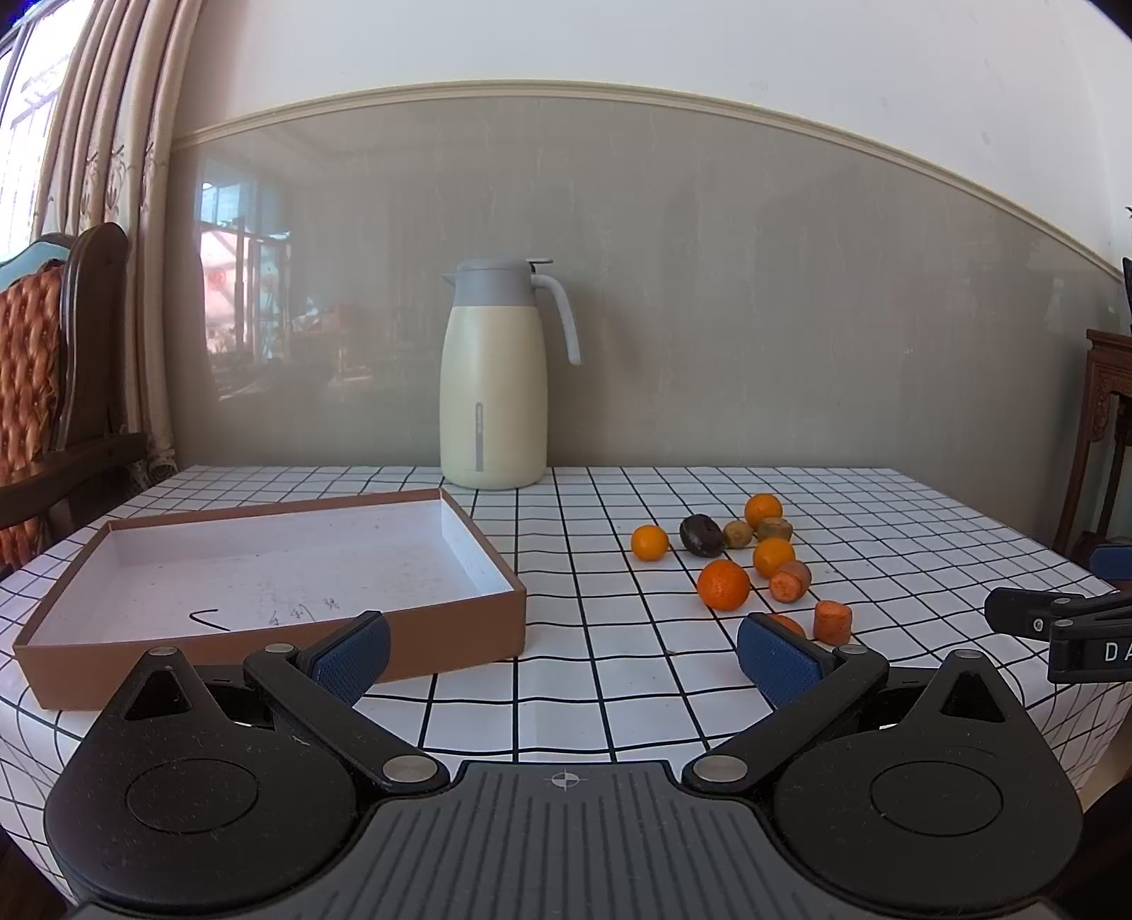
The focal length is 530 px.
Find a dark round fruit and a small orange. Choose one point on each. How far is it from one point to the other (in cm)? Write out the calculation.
Dark round fruit: at (701, 535), depth ≈ 45.4 cm
Small orange: at (721, 586), depth ≈ 36.2 cm
Offset in the image plane ≈ 3.0 cm
Depth offset = 45.4 − 36.2 = 9.2 cm
Distance = √(offset in the image plane² + depth offset²) = √(3.0² + 9.2²) = 9.7 cm
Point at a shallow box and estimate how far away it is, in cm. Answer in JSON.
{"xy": [218, 586], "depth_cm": 35.6}
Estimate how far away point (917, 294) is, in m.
0.729
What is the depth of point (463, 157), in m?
0.634
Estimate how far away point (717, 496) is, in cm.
62.9
